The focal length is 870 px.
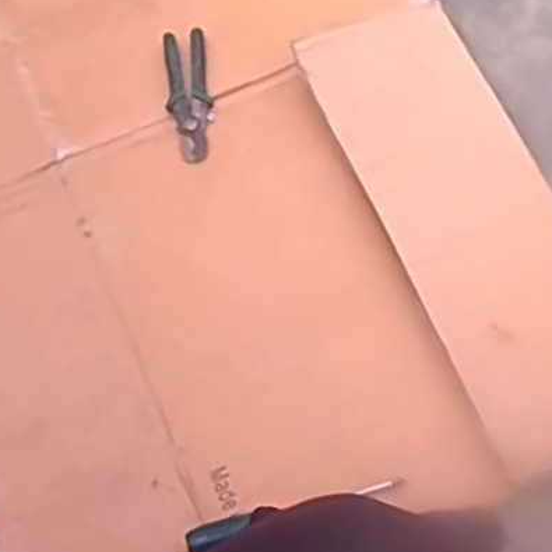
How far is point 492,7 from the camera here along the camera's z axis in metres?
1.125

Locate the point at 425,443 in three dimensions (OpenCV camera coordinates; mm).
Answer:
(151, 169, 858)

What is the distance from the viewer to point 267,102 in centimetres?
106.0

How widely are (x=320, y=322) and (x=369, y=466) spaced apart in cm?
17.1

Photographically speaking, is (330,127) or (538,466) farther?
(330,127)

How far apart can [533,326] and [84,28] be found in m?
0.660

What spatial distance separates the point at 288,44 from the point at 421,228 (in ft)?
0.927

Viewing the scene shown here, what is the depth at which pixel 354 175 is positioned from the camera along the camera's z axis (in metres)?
1.002

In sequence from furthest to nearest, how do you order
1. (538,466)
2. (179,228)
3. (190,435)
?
(179,228)
(190,435)
(538,466)

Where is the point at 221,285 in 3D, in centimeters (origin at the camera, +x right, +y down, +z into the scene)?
(-5.9, 1.3, 96.9)

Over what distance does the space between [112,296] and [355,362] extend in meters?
0.278

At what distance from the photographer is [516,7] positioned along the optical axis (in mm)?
1126

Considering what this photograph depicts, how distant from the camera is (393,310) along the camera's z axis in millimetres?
938

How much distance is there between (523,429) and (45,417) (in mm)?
497

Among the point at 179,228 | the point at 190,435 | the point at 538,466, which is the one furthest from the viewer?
the point at 179,228

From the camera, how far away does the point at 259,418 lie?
90.7 cm

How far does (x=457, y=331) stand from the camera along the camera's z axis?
0.904 metres

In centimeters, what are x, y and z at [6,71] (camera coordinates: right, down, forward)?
(-32.5, -24.2, 113.1)

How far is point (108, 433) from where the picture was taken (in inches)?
35.85

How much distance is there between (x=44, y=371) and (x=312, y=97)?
43.6 cm

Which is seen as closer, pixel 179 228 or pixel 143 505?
pixel 143 505

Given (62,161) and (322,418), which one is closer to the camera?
(322,418)

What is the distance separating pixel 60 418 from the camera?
92.5 cm
